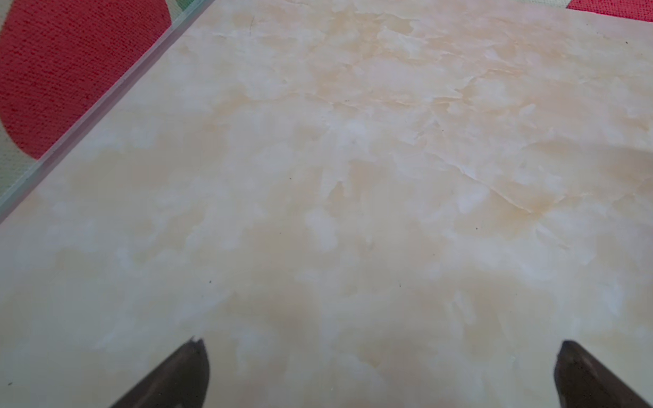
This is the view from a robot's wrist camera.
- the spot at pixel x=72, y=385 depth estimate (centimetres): 16.6
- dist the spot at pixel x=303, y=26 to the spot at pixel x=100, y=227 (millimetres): 209
